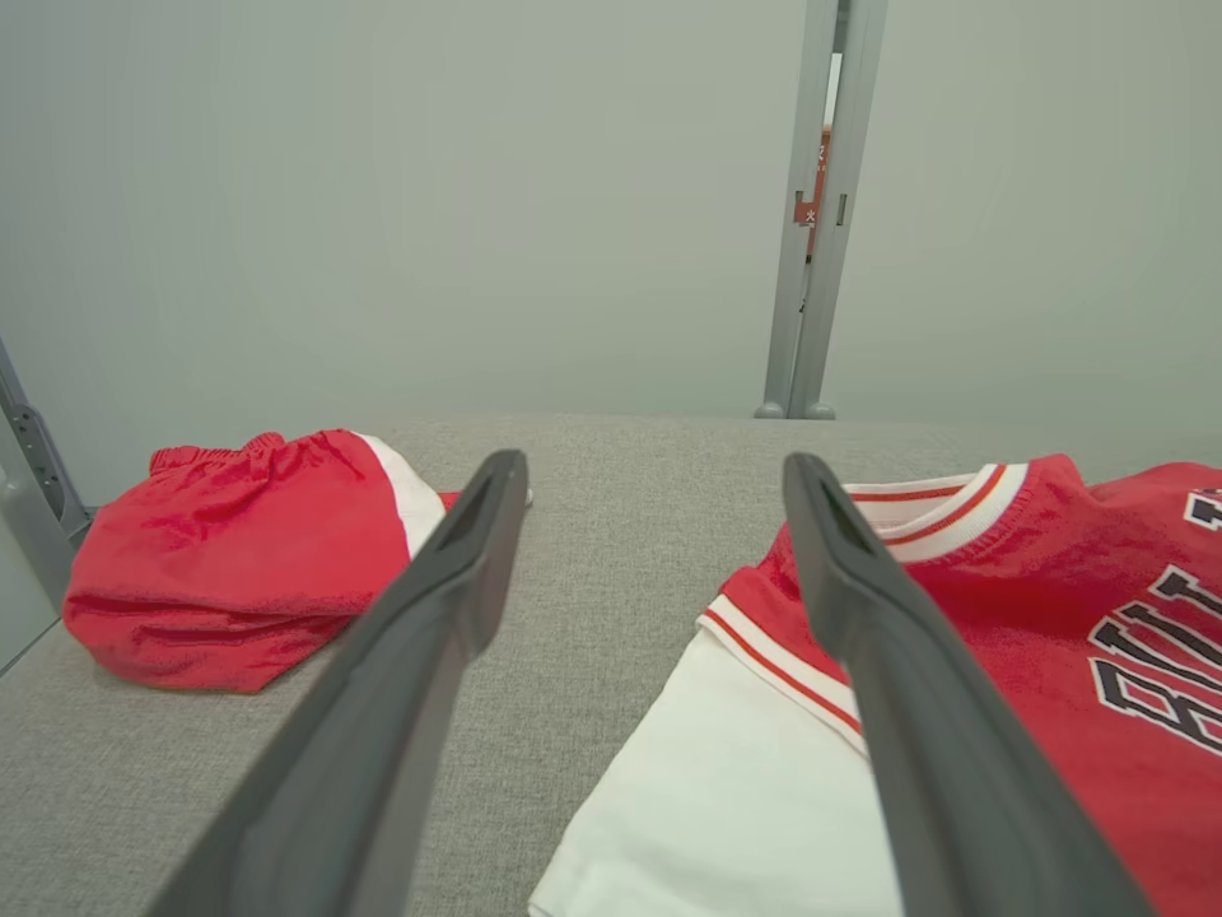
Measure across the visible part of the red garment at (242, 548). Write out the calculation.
True size ≈ 16.3 cm
Endpoints: (130, 679), (344, 430)
Size in the image = √((344 - 130)² + (679 - 430)²) = 328 px
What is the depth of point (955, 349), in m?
0.77
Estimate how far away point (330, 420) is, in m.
0.80
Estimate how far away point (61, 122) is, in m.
0.64
